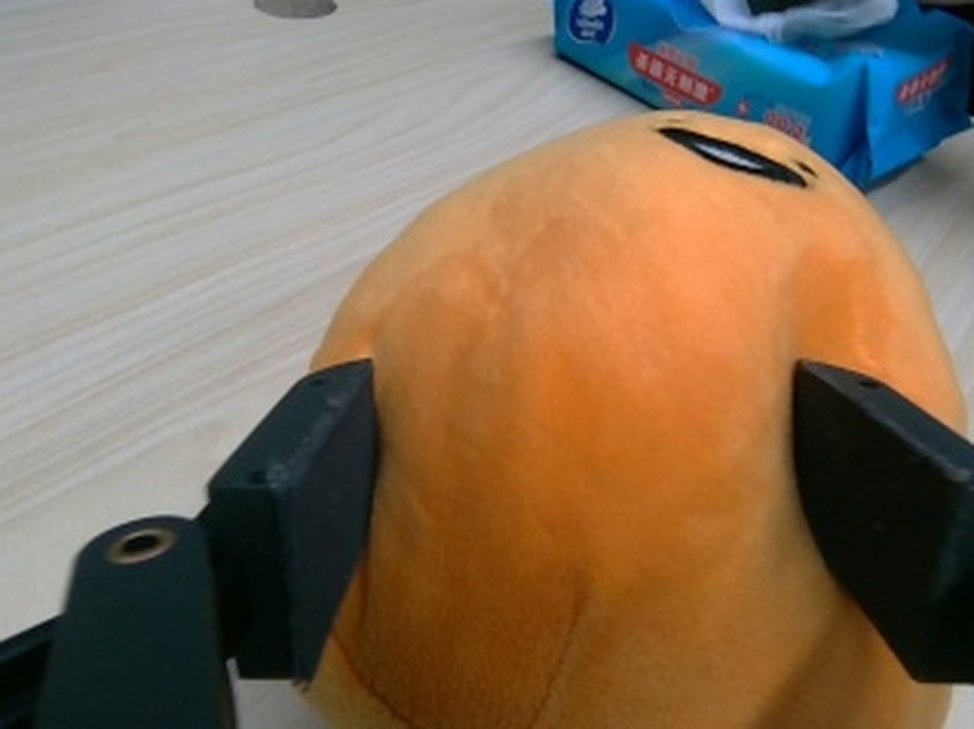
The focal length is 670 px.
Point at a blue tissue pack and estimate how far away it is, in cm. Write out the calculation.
Location: (733, 71)
Endpoints: (629, 91), (969, 91)
Size in the image = 969 − 629 = 340 px
True size ≈ 16.9 cm
Distance = focal length × true size ÷ size in the image = 670 × 16.9 ÷ 340 = 33.3 cm
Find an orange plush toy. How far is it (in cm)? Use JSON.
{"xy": [595, 283], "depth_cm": 8.5}
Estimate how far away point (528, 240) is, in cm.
9.2
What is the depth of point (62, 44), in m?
0.336
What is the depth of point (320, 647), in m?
0.071
